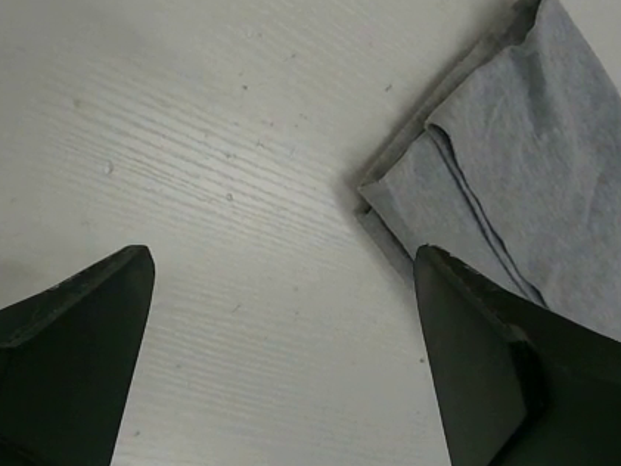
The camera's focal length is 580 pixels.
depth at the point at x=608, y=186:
34.1 cm
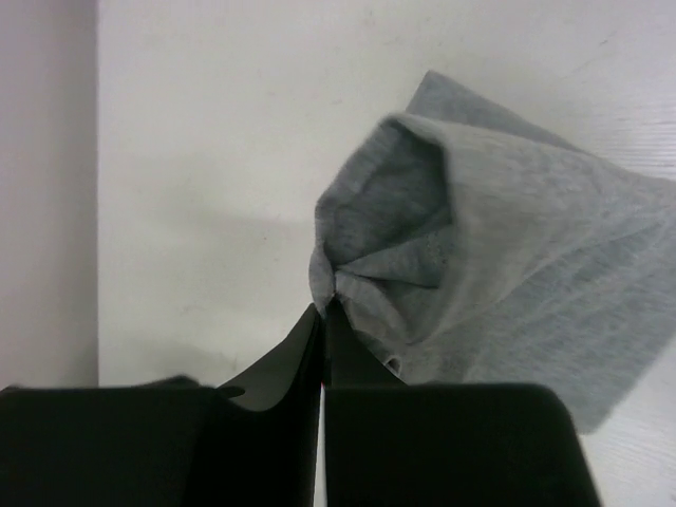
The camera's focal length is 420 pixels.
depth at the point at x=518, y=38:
27.4 cm
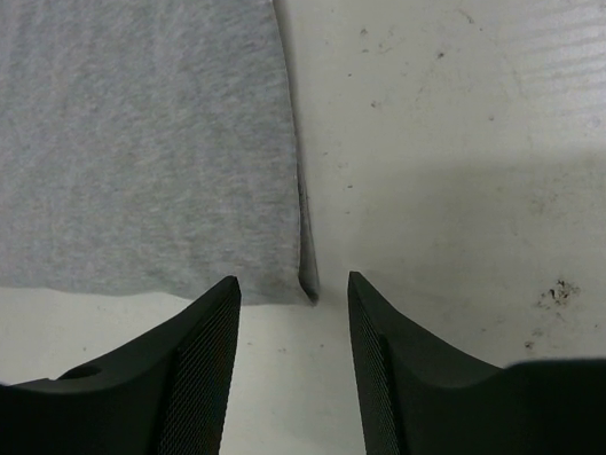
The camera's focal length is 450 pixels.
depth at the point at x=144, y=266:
22.5 cm
